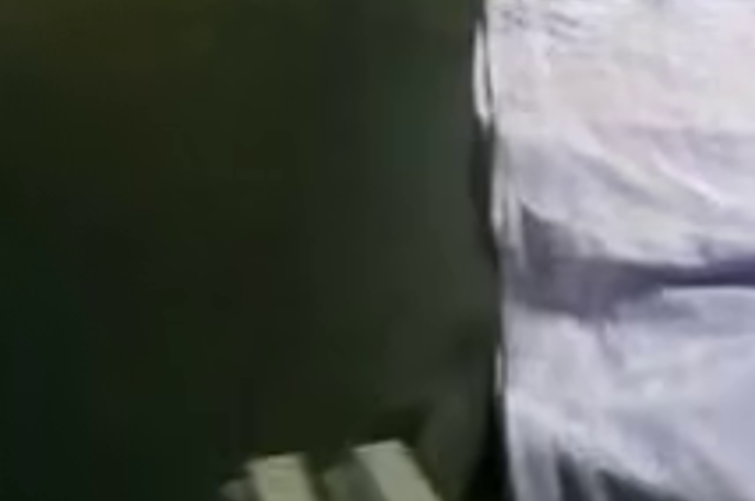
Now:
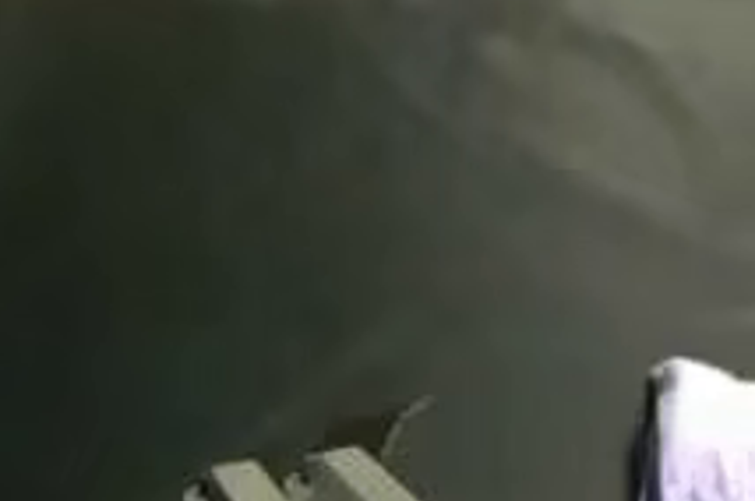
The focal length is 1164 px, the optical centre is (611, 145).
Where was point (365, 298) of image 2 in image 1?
[266, 90]
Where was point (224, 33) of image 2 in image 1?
out of view
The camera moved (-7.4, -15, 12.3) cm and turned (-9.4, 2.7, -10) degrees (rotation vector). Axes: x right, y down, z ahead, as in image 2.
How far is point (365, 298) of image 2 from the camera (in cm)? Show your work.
In image 1: (266, 90)
Lens distortion: small
With the camera's turn undone = (266, 90) rotated by (9.4, -2.7, 10) degrees = (228, -173)
Parallax in y = -173 - 298 = -471 px
Pixels from centre = -173 - 145 = -318 px
Depth = (focal length × move down - pixels from centre × move ahead) / parallax = (1164 × (-15) - (-318) × 12.3) / (-471) = (-17460 - (-3911.4)) / (-471) = -13548.6 / (-471) = 28.8 cm
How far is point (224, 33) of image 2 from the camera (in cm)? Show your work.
In image 1: out of view, so can't triangulate
Estimated depth ≈ 36.4 cm
